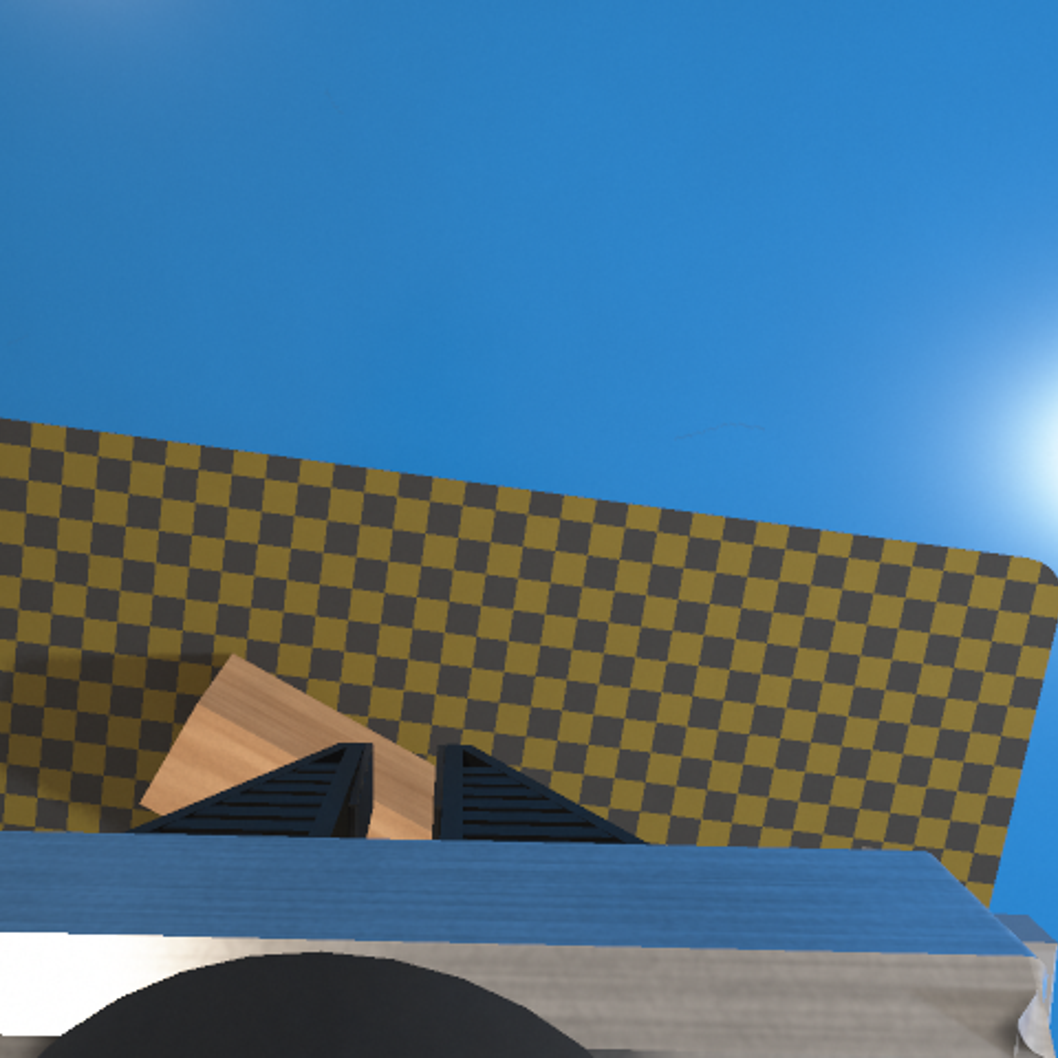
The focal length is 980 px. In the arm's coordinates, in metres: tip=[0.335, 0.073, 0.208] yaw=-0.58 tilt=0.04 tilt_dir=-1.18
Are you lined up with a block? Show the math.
Block: pixel (276, 732)
Where the gripper would land: (415, 609)
Error right in the picture ≈ -0.032 m
Error up in the picture ≈ -0.022 m
Picture right, in the arm's axes = (cos(yaw), sin(yaw)) = (cos(-0.58), sin(-0.58)) = (0.836, -0.548)
Picture up, in the arm's axes = (-sin(yaw), cos(yaw)) = (0.548, 0.836)
Move = error right × picture right + error up × picture up = -0.032 × (0.836, -0.548) + (-0.022) × (0.548, 0.836) = (-0.039, -0.001) m
New position = tip + move = (0.335, 0.073) + (-0.039, -0.001) = (0.296, 0.072) m
Length of the move = √((-0.039)² + (-0.001)²) = 0.039 m
Lined up (within 0.02 m)? 0.039 ≥ 0.02, so no
